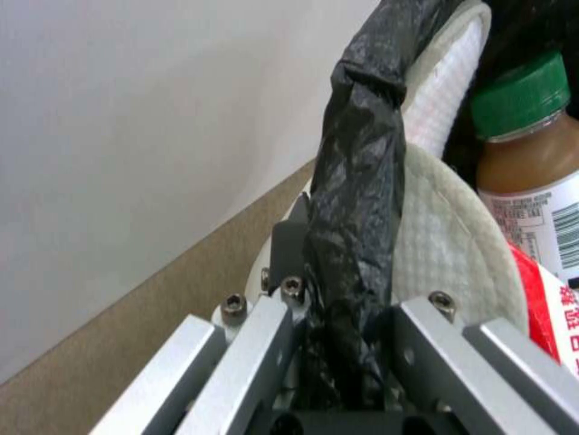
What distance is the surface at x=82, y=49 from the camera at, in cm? ~27 cm
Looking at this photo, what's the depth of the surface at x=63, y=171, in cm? ~31 cm
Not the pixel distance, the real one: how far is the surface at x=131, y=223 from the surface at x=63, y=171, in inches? ~4 in
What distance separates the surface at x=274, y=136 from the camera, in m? ~0.52 m
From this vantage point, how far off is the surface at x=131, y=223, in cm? ~39 cm
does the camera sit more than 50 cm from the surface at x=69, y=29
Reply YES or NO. NO
